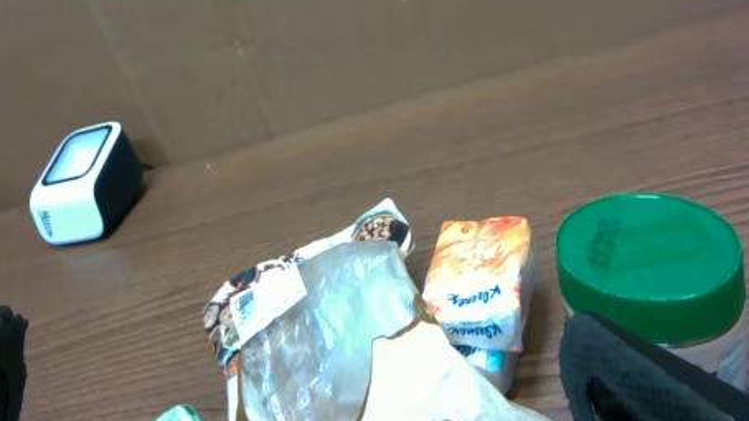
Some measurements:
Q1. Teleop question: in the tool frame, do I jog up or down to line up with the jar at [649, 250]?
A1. down

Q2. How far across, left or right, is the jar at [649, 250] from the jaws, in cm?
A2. right by 13.2

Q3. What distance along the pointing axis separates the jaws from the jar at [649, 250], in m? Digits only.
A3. 0.098

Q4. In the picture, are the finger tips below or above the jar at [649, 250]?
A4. below

